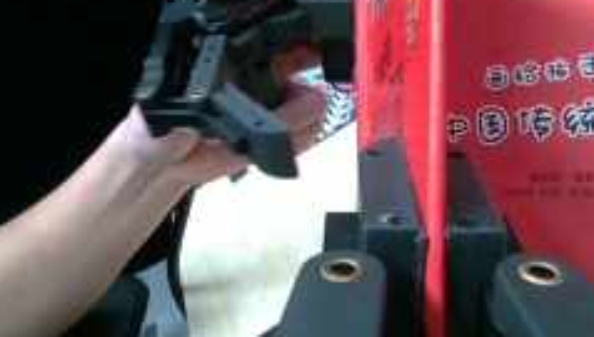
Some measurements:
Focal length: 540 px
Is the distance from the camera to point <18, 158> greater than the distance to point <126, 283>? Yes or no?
Yes
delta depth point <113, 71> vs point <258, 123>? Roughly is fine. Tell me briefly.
Just about 109 centimetres.
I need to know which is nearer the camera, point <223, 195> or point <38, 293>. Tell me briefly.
Looks like point <38, 293>.
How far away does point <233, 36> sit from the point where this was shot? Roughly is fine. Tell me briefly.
Approximately 25 centimetres.
